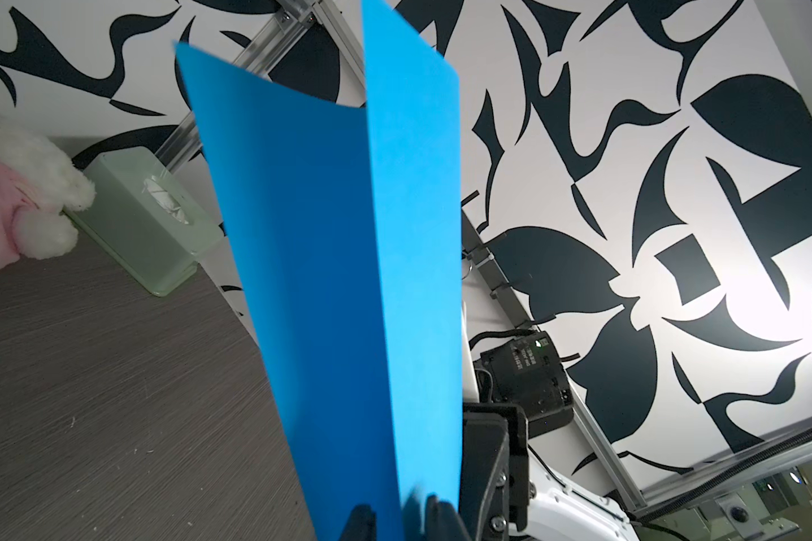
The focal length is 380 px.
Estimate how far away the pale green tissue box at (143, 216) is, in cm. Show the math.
True size ≈ 15.2 cm
Edges: (108, 252), (178, 181)
Size in pixels = √((178 - 108)² + (252 - 181)²) = 100 px
Depth = focal length × true size / size in pixels = 380 × 15.2 / 100 = 57.8 cm
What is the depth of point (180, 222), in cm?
60.2
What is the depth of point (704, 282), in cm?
61.7
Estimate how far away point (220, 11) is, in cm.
56.4
